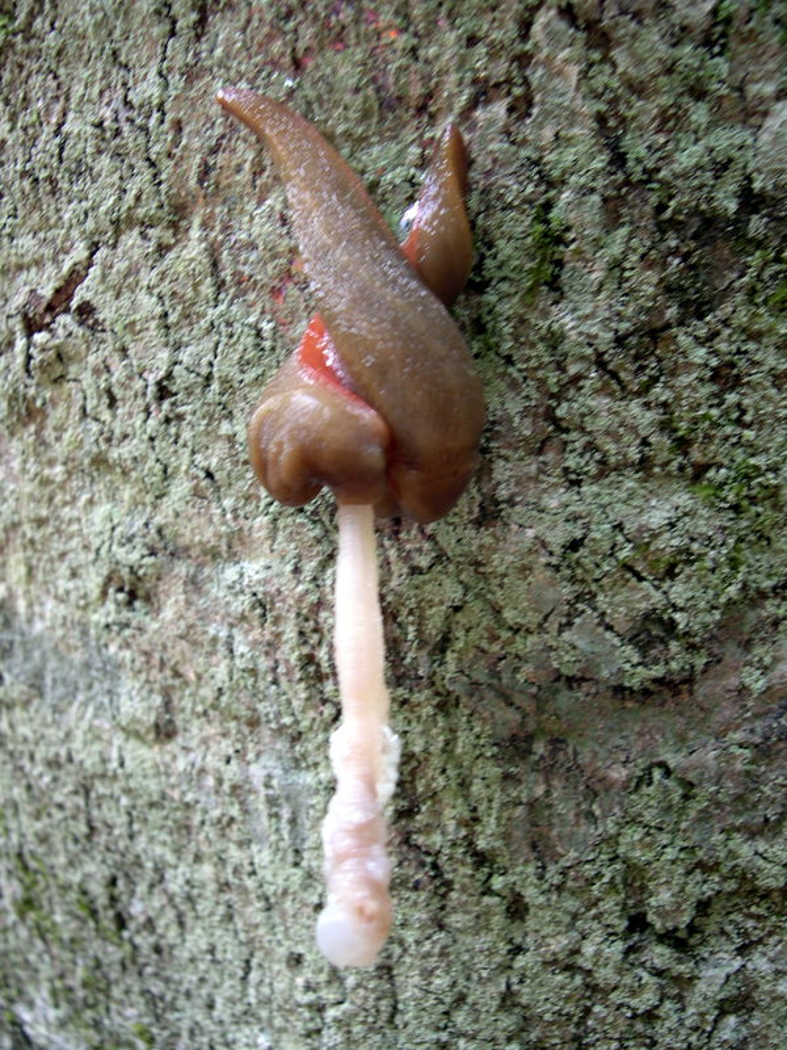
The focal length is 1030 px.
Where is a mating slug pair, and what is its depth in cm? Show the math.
Pixel: (363, 449)
Endpoints: (337, 154), (363, 961)
Size in pixels = √((363 − 337)² + (961 − 154)²) = 807 px
True size ≈ 13.0 cm
Depth = focal length × true size ÷ size in pixels = 1030 × 13.0 ÷ 807 = 16.6 cm
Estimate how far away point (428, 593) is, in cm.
19.2
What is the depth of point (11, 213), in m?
0.21
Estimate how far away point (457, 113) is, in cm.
17.7
